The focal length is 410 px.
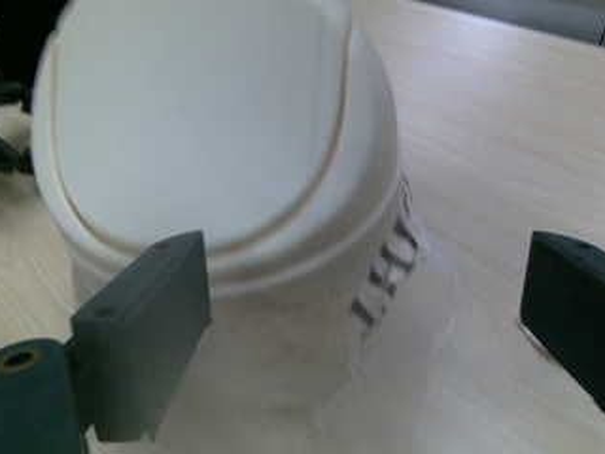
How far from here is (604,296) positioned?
7.1 cm

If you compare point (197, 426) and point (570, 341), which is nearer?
point (570, 341)

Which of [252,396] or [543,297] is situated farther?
[252,396]

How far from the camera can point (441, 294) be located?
259 mm

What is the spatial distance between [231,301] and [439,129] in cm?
29.1

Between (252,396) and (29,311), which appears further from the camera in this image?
(29,311)

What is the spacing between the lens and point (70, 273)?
31.1 centimetres

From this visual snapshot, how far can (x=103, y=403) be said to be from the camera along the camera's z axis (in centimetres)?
6.8

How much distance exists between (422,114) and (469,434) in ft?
0.893

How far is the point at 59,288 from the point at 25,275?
3.4 cm

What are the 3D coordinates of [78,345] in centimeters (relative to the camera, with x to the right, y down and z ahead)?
(-3.4, 1.8, 6.5)

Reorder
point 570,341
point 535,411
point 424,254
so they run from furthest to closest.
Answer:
point 424,254 → point 535,411 → point 570,341

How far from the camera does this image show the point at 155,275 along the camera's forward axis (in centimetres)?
7.9

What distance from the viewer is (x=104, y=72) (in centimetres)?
14.0

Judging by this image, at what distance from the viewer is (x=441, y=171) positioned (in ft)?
1.074

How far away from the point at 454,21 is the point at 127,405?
54.0cm

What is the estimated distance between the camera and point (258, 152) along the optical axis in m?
0.129

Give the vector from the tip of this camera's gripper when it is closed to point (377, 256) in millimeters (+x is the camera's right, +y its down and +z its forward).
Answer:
(12, 4, 40)

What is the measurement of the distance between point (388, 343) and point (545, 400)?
88 millimetres

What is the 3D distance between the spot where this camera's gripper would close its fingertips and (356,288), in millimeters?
38

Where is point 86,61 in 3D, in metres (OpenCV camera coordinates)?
(-0.072, -0.056, 0.142)

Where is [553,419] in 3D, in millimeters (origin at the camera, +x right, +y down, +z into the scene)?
(131, 100, 205)

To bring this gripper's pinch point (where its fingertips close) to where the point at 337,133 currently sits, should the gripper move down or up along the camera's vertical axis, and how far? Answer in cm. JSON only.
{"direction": "up", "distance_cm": 3.5}

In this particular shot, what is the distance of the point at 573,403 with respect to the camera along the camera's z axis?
20.8 centimetres

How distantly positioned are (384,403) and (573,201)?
20.5 centimetres

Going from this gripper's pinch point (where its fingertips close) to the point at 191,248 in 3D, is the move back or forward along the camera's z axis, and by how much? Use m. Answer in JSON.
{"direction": "back", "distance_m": 0.021}

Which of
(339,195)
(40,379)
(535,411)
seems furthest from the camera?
(535,411)
